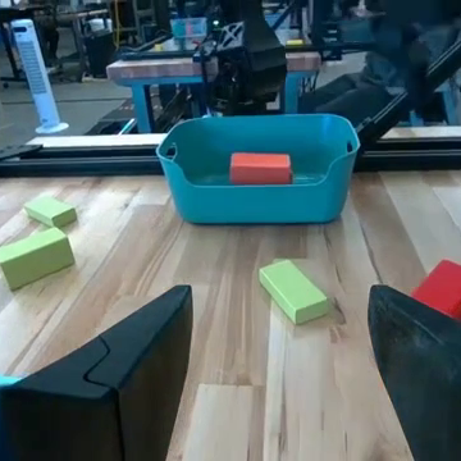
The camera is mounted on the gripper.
Of the two objects, the teal bin at (316, 136) and the green block at (300, 299), the one that is longer in reality is the teal bin.
Distance to the camera of the teal bin at (316, 136), compared with the green block at (300, 299): farther.
the teal bin at (316, 136) is the destination; in depth from the camera, the red block at (447, 288) goes farther
direction to move the red block at (447, 288) to reach the green block at (300, 299), left or right: left
If the robot picked up the red block at (447, 288), it would carry it to the teal bin at (316, 136) by moving it to the left in the frame.
